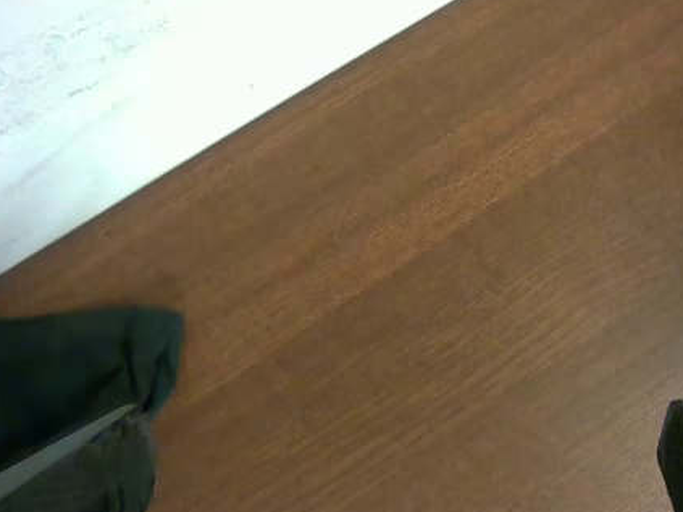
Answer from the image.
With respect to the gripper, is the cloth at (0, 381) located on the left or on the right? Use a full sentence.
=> In this image, the cloth at (0, 381) sits on the gripper's left.
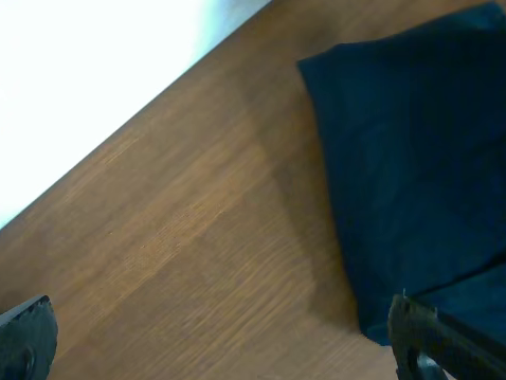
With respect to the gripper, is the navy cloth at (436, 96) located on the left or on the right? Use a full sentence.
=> In this image, the navy cloth at (436, 96) sits on the gripper's right.
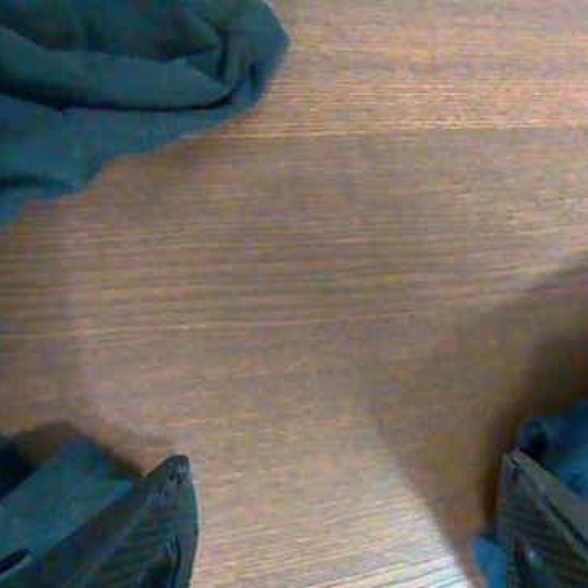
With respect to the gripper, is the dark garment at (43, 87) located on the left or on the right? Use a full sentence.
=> In this image, the dark garment at (43, 87) sits on the gripper's left.
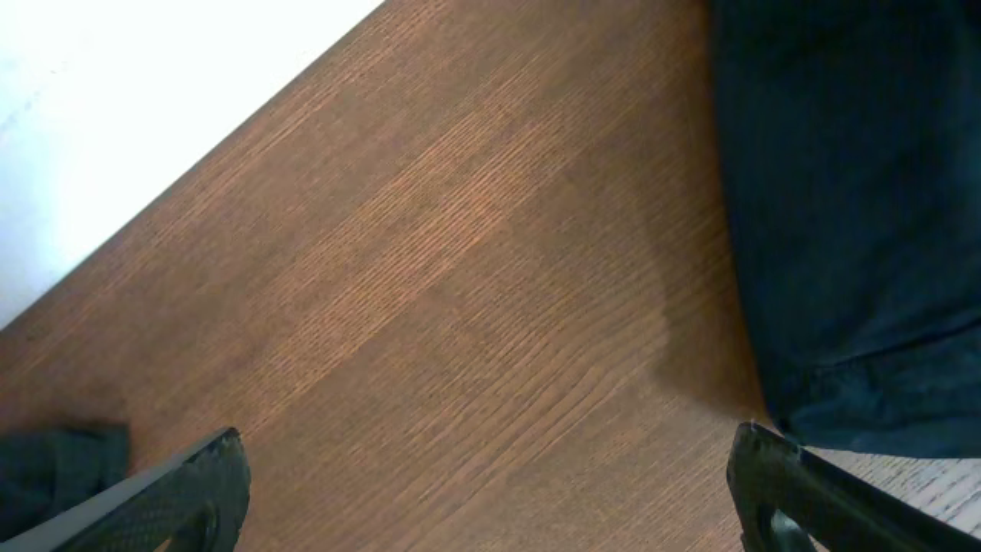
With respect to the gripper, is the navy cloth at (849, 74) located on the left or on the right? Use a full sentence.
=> In this image, the navy cloth at (849, 74) sits on the gripper's right.
